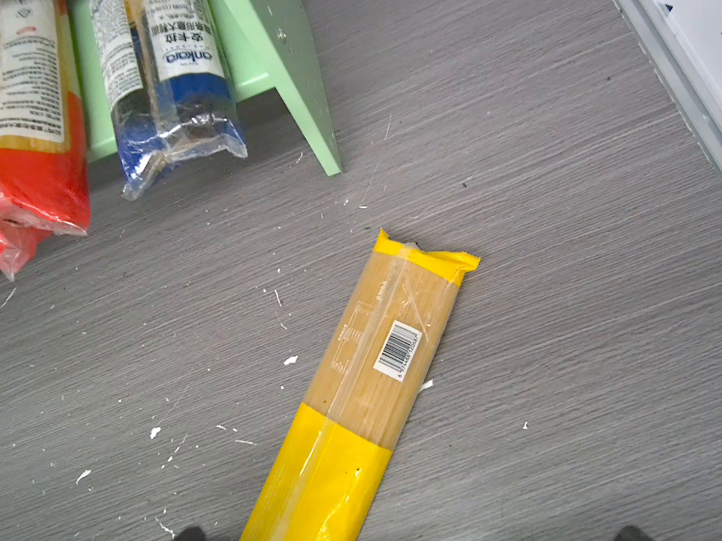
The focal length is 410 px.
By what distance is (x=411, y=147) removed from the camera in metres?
0.396

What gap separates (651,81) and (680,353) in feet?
0.738

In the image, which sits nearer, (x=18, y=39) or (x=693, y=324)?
(x=693, y=324)

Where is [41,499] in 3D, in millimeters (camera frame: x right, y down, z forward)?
(-283, 194, 392)

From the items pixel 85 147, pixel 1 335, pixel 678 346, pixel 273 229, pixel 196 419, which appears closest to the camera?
pixel 678 346

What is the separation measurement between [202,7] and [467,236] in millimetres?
242

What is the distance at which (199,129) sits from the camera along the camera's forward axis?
0.271 meters

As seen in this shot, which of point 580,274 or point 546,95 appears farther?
point 546,95

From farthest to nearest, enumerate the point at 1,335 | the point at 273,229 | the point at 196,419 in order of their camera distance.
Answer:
the point at 1,335 → the point at 273,229 → the point at 196,419

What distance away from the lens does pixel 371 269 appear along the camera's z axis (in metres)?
0.338

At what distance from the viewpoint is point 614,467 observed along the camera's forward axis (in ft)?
0.842

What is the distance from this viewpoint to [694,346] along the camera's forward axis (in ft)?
0.871

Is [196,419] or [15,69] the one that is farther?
[196,419]

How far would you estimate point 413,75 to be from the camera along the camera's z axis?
16.69 inches

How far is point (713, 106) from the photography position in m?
0.364

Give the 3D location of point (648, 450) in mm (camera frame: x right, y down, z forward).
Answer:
(200, 118, 253)

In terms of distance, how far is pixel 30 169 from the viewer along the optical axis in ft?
0.920

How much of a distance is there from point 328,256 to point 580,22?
31.5 cm

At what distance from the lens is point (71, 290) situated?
463mm

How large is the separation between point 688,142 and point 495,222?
0.168m

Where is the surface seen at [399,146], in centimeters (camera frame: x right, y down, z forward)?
(3.9, -10.9, 40.1)

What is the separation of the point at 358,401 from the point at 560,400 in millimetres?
151

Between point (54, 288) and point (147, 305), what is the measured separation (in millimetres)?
118
